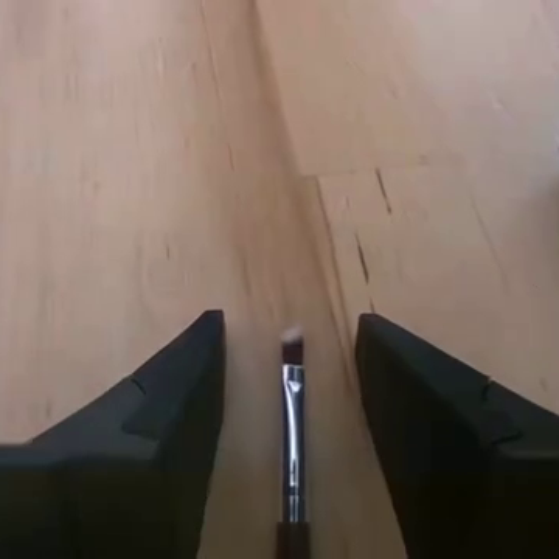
Q: fingertip offset to the thin dark brush located at 292,407 in gripper frame, in cm? Roughly is fine. -> left by 0cm, down by 0cm, back by 1cm
